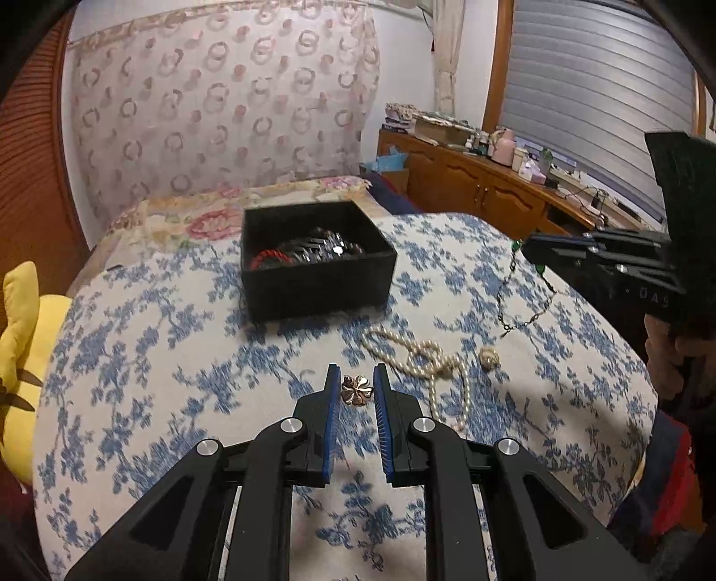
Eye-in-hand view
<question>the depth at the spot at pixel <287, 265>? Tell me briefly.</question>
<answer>The spot at pixel <287, 265> is at a depth of 7.9 inches.</answer>
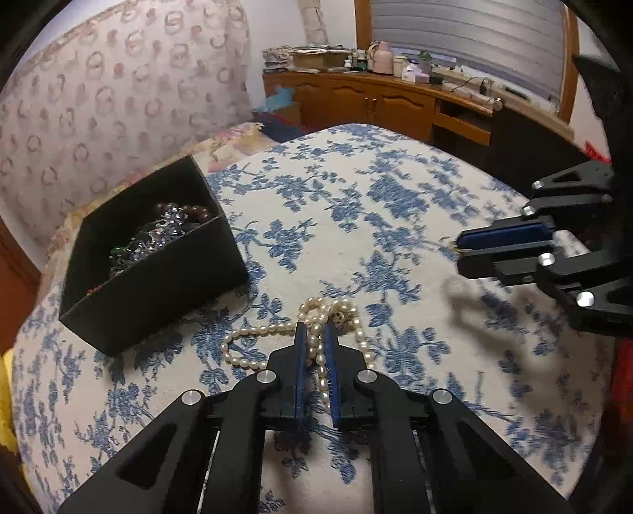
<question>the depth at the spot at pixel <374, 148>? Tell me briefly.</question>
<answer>The spot at pixel <374, 148> is at a depth of 11.4 inches.</answer>
